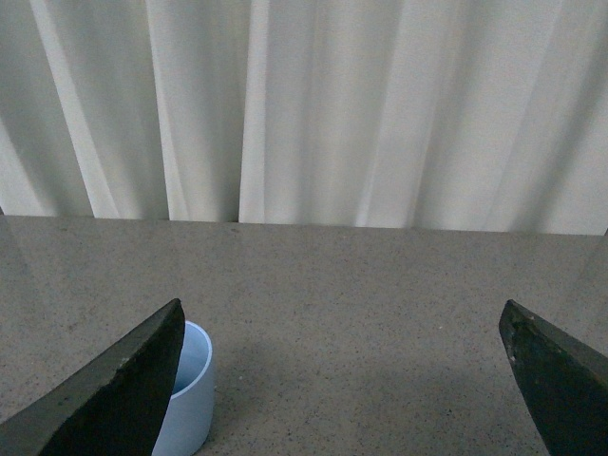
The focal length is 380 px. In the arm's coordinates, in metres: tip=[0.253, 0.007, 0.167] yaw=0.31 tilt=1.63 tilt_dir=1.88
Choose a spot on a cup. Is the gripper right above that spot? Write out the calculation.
Cup: pixel (184, 431)
Spot straight below the gripper: below the image
Error right in the image ≈ -0.094 m
Error up in the image ≈ 0.110 m
Image right, in the arm's axes = (cos(yaw), sin(yaw)) = (cos(0.31), sin(0.31)) = (0.952, 0.305)
Image up, in the arm's axes = (-sin(yaw), cos(yaw)) = (-0.305, 0.952)
Move = error right · image right + error up · image up = -0.094 · (0.952, 0.305) + 0.110 · (-0.305, 0.952) = (-0.123, 0.076) m
Goal = tip + move = (0.253, 0.007) + (-0.123, 0.076) = (0.130, 0.083) m
Length of the move = √((-0.123)² + 0.076²) = 0.145 m
Lined up (within 0.02 m)? 0.145 ≥ 0.02, so no
